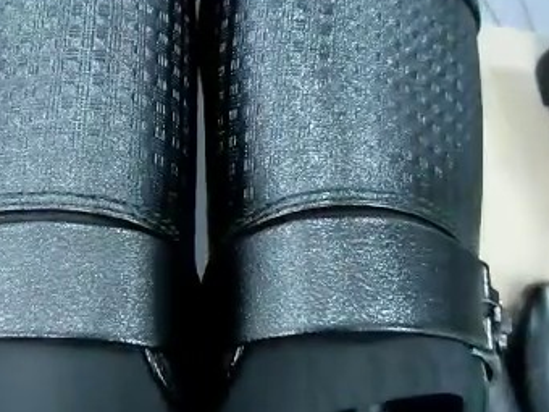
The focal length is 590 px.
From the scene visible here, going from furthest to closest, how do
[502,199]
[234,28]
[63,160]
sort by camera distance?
[502,199] → [234,28] → [63,160]

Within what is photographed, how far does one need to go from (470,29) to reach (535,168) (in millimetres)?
389

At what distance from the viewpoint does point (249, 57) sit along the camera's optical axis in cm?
12.7

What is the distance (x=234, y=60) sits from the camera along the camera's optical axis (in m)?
0.129

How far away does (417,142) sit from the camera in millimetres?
121

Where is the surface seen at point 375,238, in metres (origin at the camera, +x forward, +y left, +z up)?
(0.112, -0.019, -0.006)

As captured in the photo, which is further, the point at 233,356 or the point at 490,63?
the point at 490,63

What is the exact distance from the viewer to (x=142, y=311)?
0.104 metres

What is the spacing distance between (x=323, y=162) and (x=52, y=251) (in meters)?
0.055

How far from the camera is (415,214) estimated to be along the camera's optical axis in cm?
11.6

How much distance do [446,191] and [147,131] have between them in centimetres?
6.4

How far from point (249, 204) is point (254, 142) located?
0.013 m

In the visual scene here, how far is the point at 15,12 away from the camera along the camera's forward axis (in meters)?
0.112

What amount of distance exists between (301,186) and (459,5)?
0.202 feet

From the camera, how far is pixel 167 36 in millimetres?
123

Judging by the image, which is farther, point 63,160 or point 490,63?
point 490,63

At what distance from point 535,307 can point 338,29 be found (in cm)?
35.7

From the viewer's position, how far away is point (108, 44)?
11.5cm

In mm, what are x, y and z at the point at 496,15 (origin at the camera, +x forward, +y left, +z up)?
(1508, -630, 528)

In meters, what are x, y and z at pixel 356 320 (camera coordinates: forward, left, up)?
(0.106, -0.015, -0.021)

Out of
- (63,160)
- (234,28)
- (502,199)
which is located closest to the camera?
(63,160)

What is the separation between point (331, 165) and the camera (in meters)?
0.116

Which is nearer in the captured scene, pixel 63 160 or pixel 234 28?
pixel 63 160
